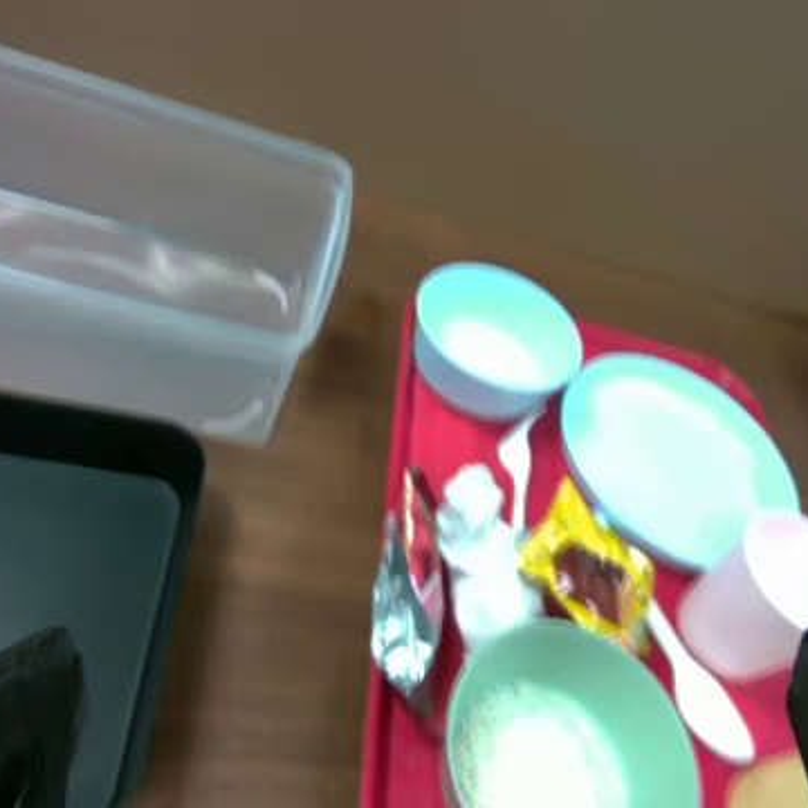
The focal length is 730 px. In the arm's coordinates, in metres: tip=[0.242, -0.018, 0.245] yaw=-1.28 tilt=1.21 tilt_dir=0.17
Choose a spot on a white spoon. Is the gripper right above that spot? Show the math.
White spoon: pixel (714, 719)
Going straight down, the gripper lands: below the image
Offset right in the image ≈ 0.239 m
Offset up in the image ≈ 0.100 m
Image right, in the arm's axes = (cos(yaw), sin(yaw)) = (cos(-1.28), sin(-1.28)) = (0.287, -0.958)
Image up, in the arm's axes = (-sin(yaw), cos(yaw)) = (0.958, 0.287)
Move = offset right * image right + offset up * image up = 0.239 * (0.287, -0.958) + 0.100 * (0.958, 0.287) = (0.164, -0.200) m
Target = tip + move = (0.242, -0.018) + (0.164, -0.200) = (0.406, -0.218) m
Distance to move = sqrt(0.164^2 + (-0.200)^2) = 0.259 m
Lined up (within 0.02 m)? 0.259 >= 0.02, so no
